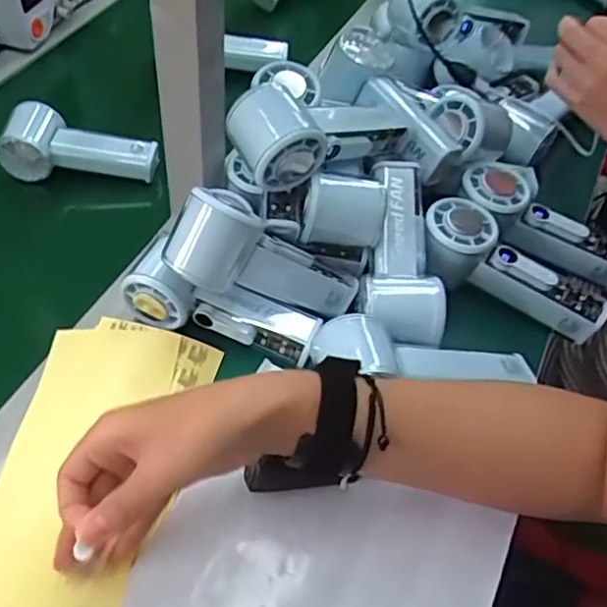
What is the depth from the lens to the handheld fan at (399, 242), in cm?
49.1
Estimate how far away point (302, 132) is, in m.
0.452
